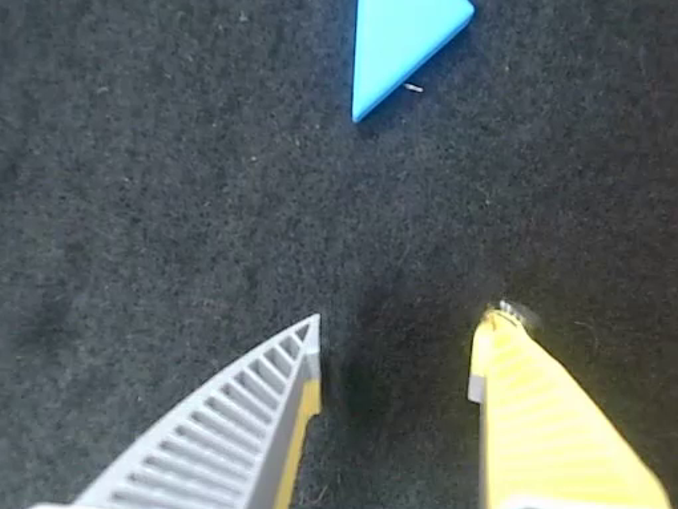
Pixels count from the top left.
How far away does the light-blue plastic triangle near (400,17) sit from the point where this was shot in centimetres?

Roughly 13.0 centimetres from the viewpoint.

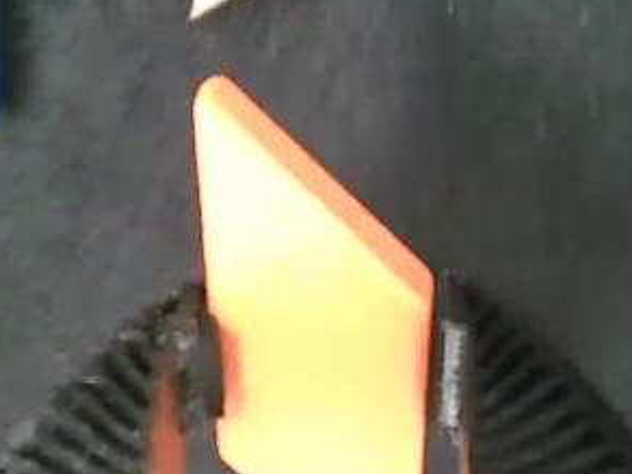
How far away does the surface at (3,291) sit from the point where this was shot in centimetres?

Roughly 16.2 centimetres from the viewpoint.

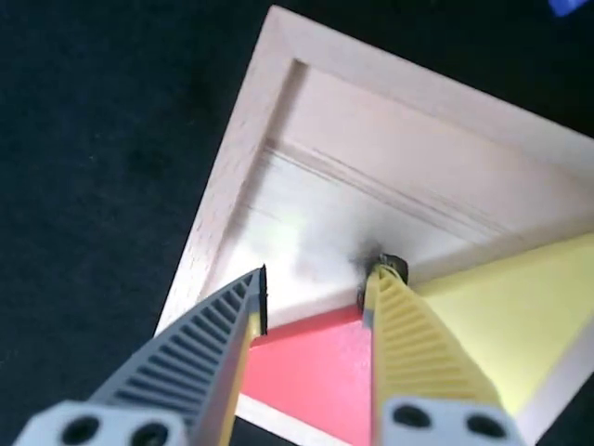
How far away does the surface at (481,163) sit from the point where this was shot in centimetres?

Roughly 11.5 centimetres from the viewpoint.

